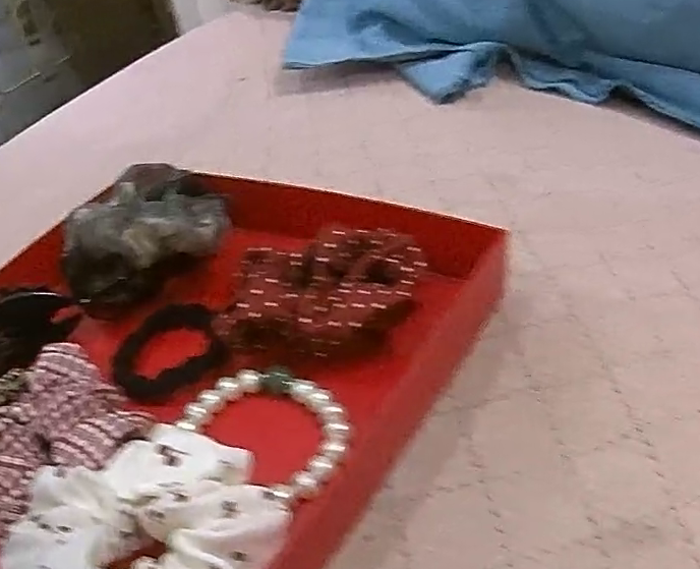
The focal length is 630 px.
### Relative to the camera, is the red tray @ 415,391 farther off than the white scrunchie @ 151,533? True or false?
True.

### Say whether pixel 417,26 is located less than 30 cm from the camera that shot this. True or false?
False.

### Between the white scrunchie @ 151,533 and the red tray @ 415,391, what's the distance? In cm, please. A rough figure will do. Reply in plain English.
The segment joining the white scrunchie @ 151,533 and the red tray @ 415,391 has a length of 10 cm.

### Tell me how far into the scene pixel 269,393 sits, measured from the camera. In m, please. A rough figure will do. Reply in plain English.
Looking through the camera, pixel 269,393 is about 0.24 m away.

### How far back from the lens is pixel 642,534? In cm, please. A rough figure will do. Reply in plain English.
In camera coordinates, pixel 642,534 has a depth of 18 cm.

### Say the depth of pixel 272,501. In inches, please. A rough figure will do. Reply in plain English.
The range from the camera to pixel 272,501 is 7 in.

